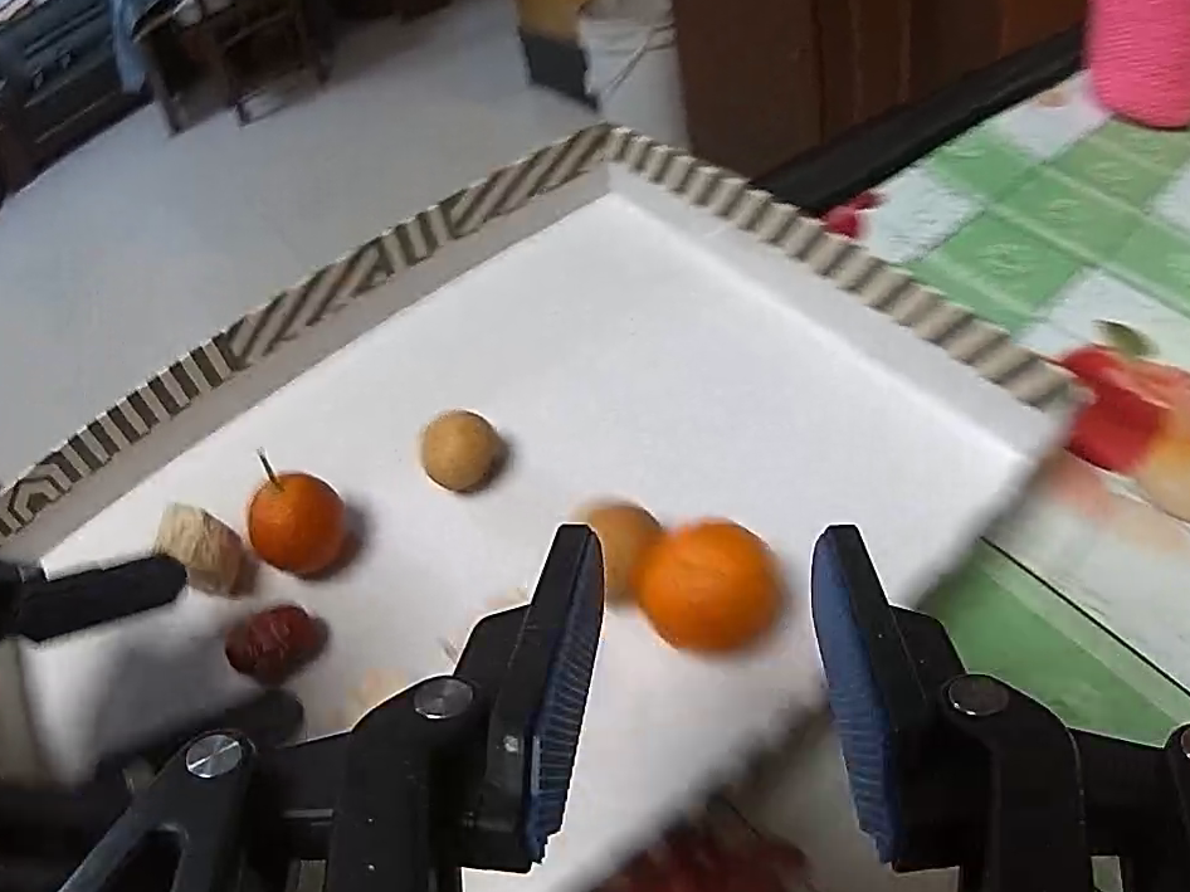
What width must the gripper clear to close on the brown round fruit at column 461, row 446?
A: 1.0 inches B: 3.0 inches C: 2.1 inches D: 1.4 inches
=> A: 1.0 inches
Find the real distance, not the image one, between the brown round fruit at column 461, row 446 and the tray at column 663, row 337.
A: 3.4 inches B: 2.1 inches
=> A: 3.4 inches
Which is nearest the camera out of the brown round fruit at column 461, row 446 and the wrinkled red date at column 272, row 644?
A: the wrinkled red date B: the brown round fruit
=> A: the wrinkled red date
